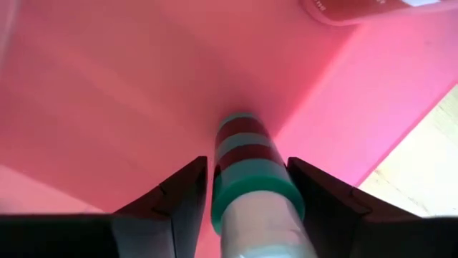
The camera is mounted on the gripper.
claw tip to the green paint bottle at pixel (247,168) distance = 0.029 m
